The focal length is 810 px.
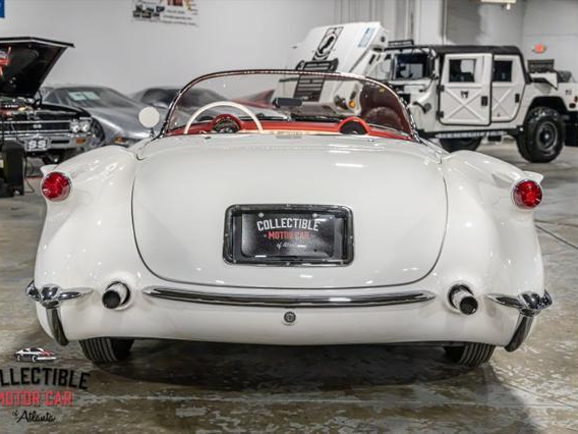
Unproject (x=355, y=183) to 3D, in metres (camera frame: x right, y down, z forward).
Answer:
(0.22, -0.11, 2.65)

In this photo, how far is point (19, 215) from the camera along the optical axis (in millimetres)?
7121

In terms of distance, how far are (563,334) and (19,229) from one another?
14.3ft

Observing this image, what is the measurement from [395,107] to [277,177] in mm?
1655

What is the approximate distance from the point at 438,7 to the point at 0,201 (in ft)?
49.3

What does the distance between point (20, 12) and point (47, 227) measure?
1261 centimetres

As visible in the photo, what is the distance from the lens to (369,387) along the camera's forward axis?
2908mm

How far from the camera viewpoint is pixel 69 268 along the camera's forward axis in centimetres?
261

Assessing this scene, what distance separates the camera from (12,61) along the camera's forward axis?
9.10 m

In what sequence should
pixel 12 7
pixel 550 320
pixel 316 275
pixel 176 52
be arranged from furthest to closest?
1. pixel 176 52
2. pixel 12 7
3. pixel 550 320
4. pixel 316 275

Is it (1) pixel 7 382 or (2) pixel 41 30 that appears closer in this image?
(1) pixel 7 382

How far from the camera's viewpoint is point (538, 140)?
13.1 m

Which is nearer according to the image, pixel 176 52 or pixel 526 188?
pixel 526 188

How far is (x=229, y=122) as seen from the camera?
3.84m

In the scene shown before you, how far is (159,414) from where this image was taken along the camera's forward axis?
2.63m

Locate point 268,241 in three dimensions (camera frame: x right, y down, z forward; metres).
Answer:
(-0.07, 0.08, 2.55)

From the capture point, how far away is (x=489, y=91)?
1221 cm

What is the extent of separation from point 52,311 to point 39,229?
3919 millimetres

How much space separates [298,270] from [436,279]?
440mm

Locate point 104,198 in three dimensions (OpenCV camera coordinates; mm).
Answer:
(-621, -63, 2719)

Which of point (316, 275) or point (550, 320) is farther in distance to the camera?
point (550, 320)

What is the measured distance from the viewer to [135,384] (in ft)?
9.55

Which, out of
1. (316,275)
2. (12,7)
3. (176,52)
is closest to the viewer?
(316,275)
